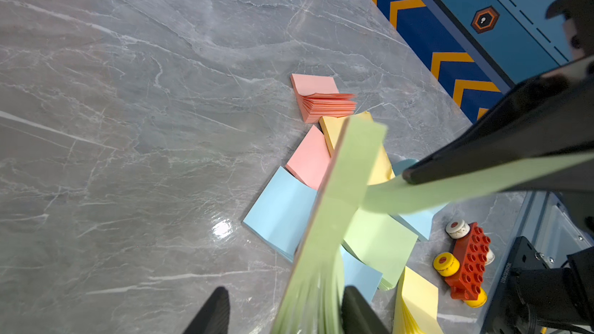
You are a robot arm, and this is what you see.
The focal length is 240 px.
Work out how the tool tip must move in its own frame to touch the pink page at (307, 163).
right by 0.026 m, then down by 0.049 m, then forward by 0.204 m
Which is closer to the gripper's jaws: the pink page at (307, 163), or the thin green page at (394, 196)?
thin green page
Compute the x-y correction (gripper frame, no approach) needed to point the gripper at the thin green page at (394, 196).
right by 0.043 m, then up by 0.032 m
